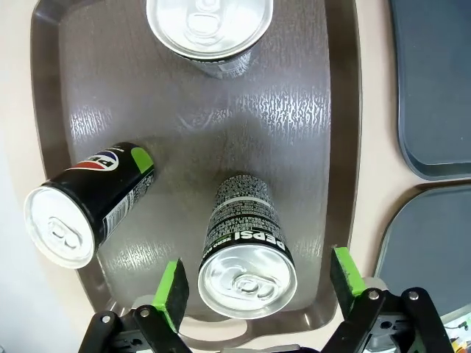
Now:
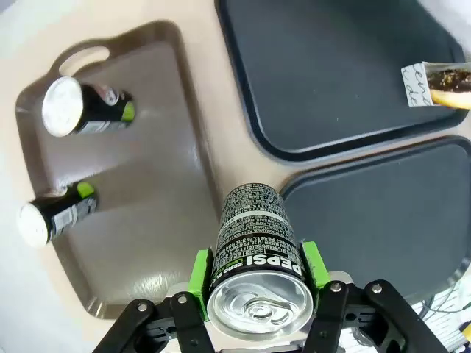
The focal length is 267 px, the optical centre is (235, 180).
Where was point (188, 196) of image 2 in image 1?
[299, 194]
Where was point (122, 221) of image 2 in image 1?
[186, 213]
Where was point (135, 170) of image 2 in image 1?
[230, 144]
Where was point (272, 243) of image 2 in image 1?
moved
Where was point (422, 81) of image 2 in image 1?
out of view
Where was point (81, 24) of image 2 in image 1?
out of view
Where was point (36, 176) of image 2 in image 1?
[48, 125]
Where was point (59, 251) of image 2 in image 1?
hidden
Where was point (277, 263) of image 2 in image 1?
moved
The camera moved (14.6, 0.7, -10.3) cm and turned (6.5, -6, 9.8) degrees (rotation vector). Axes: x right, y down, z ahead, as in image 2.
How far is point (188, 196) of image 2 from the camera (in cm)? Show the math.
Match in image 1: (299, 194)
Lens distortion: small
Corrected for the turn = (299, 194) rotated by (-6.5, 6, -9.8) degrees = (334, 211)
Shift in x = 334 - 188 = 146 px
Pixels from centre = 334 - 235 = 99 px
Depth = (focal length * move right - pixels from centre * move ahead) / shift = (267 * 14.6 - 99 * (-10.3)) / 146 = (3898.2 - (-1019.7)) / 146 = 4917.9 / 146 = 33.7 cm
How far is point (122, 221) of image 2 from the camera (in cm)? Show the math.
Match in image 1: (186, 213)
Lens distortion: too large to triangulate
Depth by eye: about 34.9 cm
